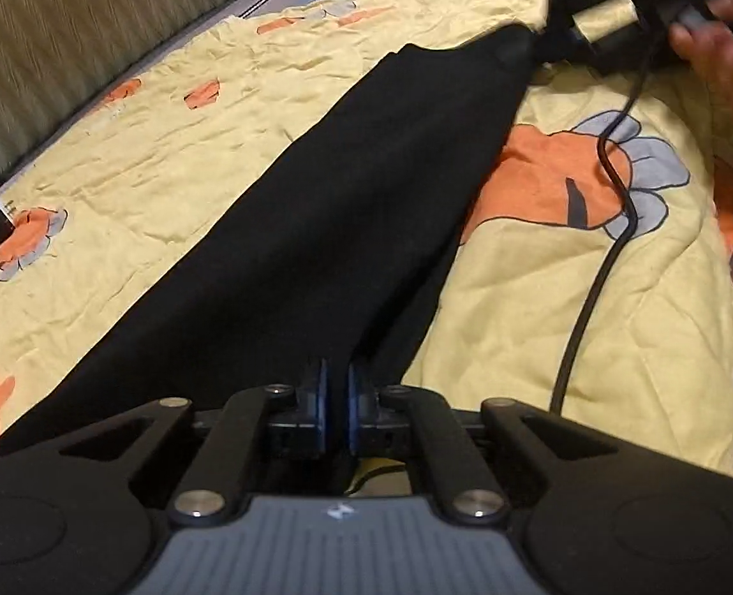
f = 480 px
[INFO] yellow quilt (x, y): (147,152)
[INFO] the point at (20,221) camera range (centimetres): 42.5
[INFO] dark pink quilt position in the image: Dark pink quilt not found.
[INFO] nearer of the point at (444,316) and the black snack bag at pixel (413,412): Not in the image.
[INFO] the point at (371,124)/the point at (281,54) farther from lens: point at (281,54)
